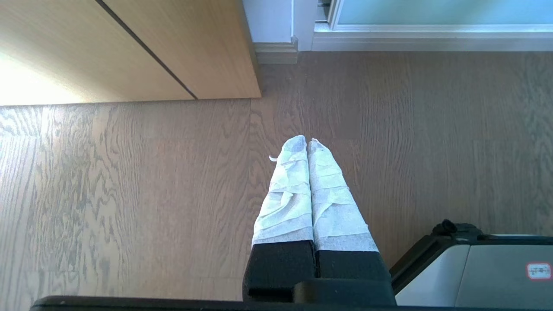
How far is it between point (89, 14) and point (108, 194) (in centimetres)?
45.0

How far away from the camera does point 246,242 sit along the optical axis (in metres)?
0.644

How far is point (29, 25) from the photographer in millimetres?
373

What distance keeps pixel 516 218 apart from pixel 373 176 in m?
0.333

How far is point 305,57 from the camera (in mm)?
683

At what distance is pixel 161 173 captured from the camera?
2.195 feet

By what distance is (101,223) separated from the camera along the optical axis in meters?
0.662

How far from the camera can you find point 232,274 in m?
0.637

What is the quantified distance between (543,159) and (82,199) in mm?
1086

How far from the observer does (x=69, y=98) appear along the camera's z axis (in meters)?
0.638

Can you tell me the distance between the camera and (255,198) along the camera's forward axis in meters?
0.654

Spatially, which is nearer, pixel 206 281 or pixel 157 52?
pixel 157 52

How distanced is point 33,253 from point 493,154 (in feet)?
3.634

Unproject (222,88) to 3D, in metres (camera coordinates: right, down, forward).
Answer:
(-0.117, -0.154, 0.601)

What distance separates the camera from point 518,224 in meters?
0.623

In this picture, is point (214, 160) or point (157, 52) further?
point (214, 160)

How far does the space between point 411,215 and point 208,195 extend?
0.468 metres

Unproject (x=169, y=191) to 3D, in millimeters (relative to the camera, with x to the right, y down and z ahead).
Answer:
(-254, 76, 664)

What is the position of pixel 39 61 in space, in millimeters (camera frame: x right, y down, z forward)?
(-399, -165, 468)

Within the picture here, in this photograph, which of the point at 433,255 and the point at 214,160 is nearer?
the point at 433,255

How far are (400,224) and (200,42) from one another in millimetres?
555
